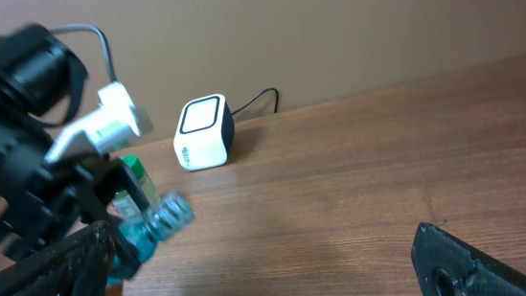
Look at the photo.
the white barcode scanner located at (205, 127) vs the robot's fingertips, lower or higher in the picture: higher
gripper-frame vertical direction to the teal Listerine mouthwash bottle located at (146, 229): down
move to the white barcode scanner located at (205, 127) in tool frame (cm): left by 10.0, down by 15.4 and forward by 40.0
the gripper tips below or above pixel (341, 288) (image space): above
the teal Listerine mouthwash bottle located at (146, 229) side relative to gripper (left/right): left
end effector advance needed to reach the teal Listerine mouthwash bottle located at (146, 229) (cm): 10.6
